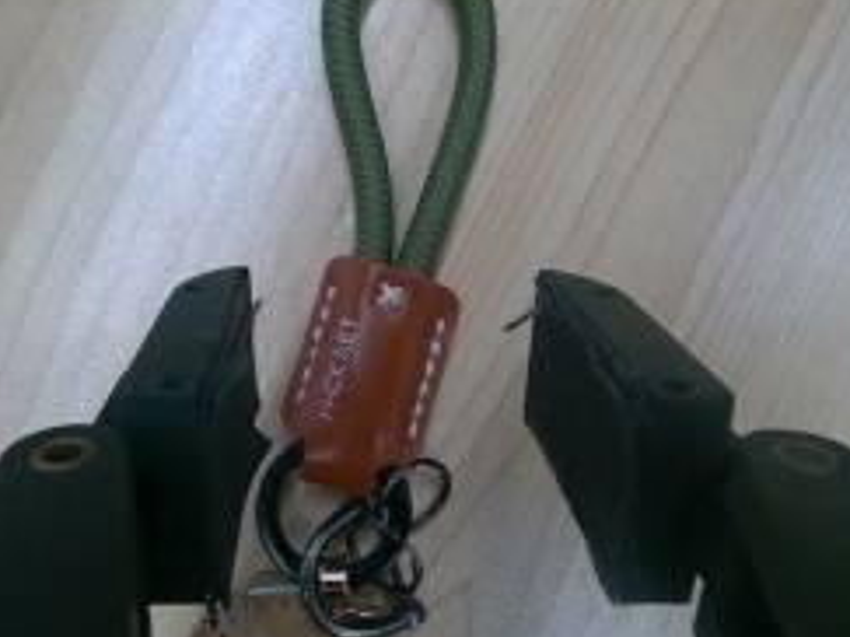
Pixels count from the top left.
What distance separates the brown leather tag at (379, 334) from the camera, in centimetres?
13.2 centimetres, roughly.
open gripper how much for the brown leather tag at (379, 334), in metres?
0.024 metres wide.
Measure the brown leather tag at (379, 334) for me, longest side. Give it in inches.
1.5 inches or so.
